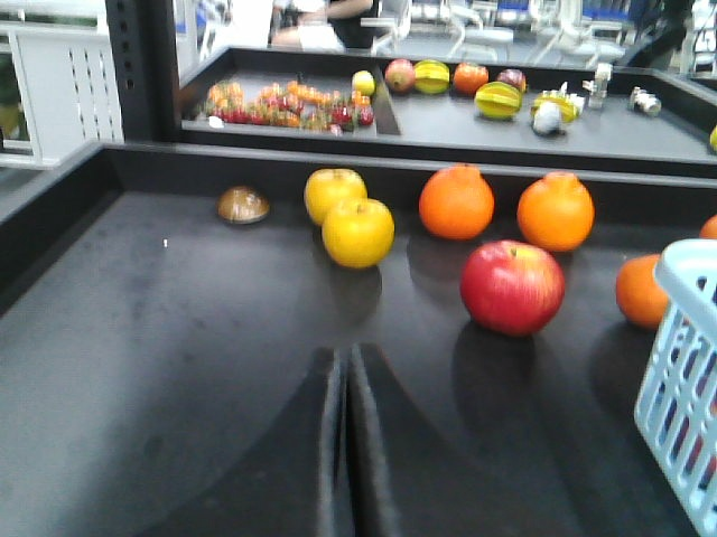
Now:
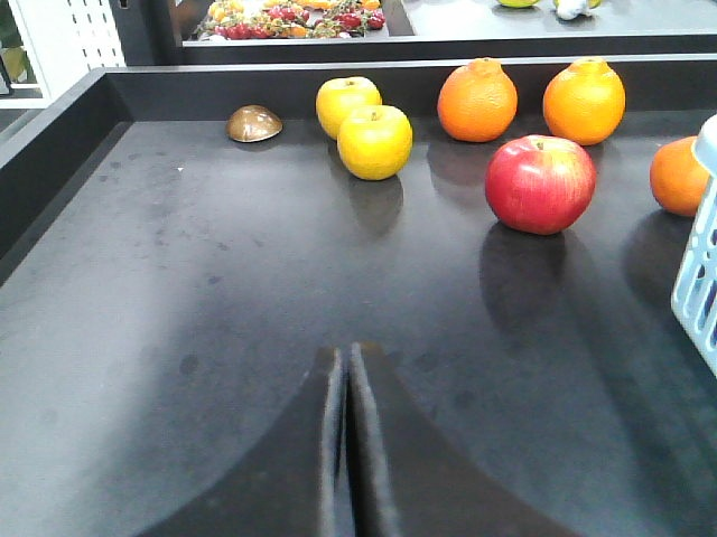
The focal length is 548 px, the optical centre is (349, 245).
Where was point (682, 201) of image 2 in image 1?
[645, 315]
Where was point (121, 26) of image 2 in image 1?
[125, 104]
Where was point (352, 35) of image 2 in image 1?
[343, 129]
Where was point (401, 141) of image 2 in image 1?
[383, 235]
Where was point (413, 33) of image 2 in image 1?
[400, 133]
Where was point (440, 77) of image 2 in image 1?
[423, 178]
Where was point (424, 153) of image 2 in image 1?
[404, 246]
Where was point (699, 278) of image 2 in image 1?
[660, 393]
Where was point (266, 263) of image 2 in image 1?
[242, 344]
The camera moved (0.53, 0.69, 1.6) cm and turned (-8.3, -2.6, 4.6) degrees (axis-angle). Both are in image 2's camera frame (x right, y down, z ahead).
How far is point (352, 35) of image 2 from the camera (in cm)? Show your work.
Match in image 1: (343, 129)
Lens distortion: small
Corrected for the turn = (343, 129) rotated by (8.3, 2.6, -4.6) degrees = (355, 43)
Parallax in y = 43 - 35 = 8 px, too small to triangulate
Estimated depth ≈ 107.9 cm
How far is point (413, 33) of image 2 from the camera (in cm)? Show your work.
Match in image 1: (400, 133)
Lens distortion: small
Corrected for the turn = (400, 133) rotated by (8.3, 2.6, -4.6) degrees = (415, 41)
Parallax in y = 41 - 33 = 8 px, too small to triangulate
Estimated depth ≈ 105.6 cm
